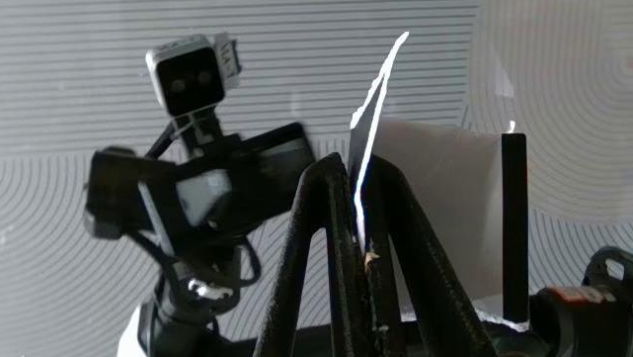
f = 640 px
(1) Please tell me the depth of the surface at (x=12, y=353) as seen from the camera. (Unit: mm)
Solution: 898 millimetres.
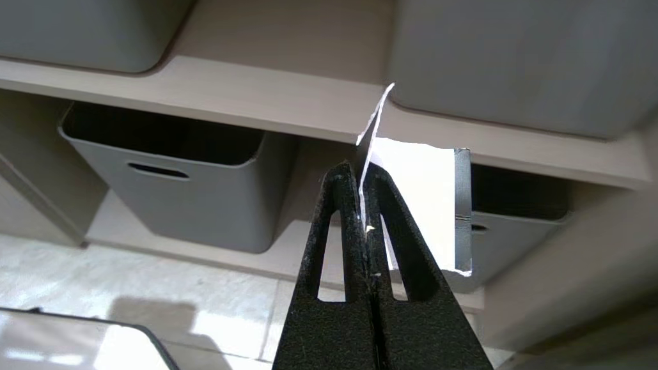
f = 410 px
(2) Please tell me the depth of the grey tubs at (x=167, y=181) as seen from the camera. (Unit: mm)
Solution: 555 millimetres.
